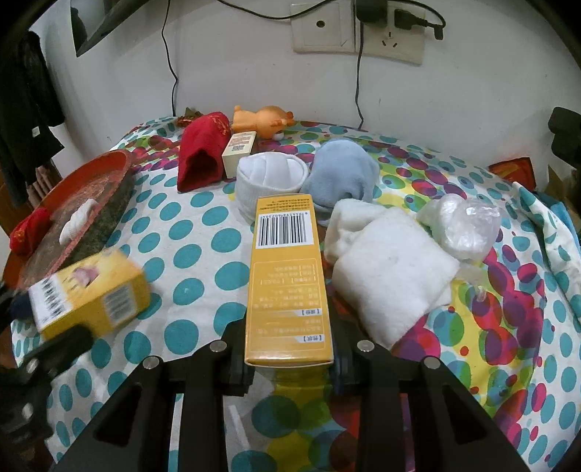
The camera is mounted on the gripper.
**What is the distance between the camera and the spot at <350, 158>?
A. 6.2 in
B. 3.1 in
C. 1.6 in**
A

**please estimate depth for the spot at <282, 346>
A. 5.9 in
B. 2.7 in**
B

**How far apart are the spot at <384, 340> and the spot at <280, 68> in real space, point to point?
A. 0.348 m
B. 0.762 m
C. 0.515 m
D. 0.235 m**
A

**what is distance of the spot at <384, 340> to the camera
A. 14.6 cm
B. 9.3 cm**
B

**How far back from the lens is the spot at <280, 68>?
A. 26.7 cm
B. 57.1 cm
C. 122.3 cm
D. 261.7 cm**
A

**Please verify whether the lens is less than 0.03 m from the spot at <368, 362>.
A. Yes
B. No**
B

